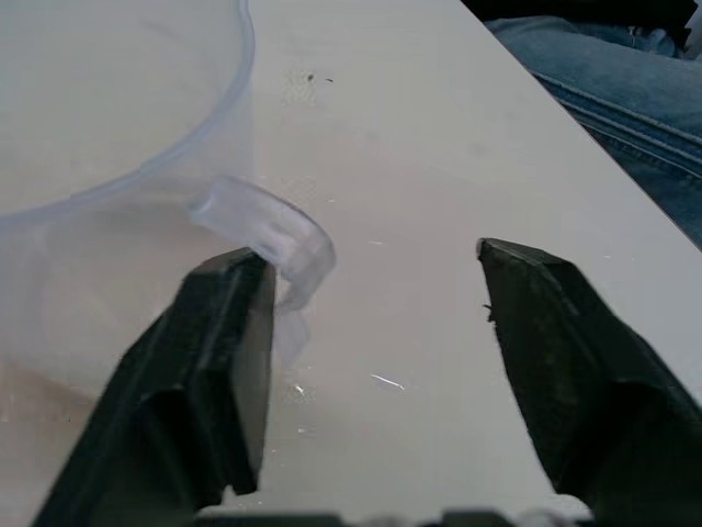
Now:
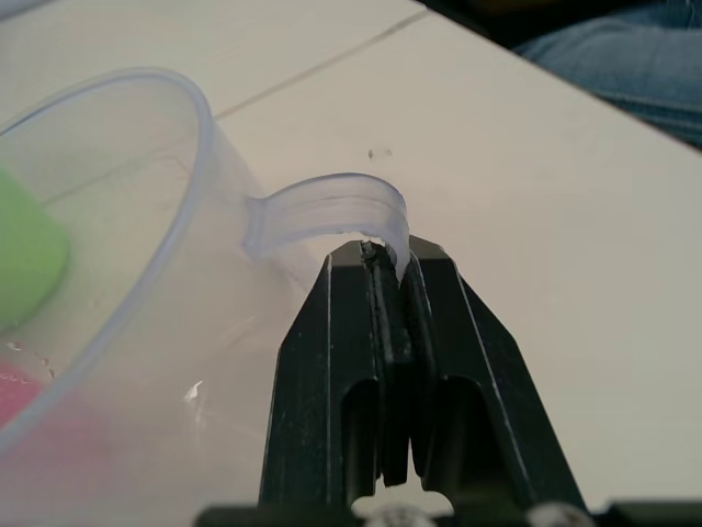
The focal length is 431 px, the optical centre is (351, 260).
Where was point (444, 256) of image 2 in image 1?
on the gripper
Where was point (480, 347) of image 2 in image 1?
on the gripper
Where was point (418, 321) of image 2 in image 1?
on the gripper
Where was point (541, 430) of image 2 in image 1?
on the gripper
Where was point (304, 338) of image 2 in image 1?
on the gripper
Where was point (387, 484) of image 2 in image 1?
on the gripper
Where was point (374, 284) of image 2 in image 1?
on the gripper
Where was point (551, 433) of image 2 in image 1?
on the gripper
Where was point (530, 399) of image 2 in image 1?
on the gripper
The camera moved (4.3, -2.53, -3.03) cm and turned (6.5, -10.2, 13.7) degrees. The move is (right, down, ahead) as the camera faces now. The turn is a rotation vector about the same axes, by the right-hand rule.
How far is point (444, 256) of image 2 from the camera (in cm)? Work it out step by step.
In image 1: it moves with the camera, so can't triangulate
Estimated depth ≈ 7.4 cm
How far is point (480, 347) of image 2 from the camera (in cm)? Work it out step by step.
In image 1: it moves with the camera, so can't triangulate
Estimated depth ≈ 6.2 cm
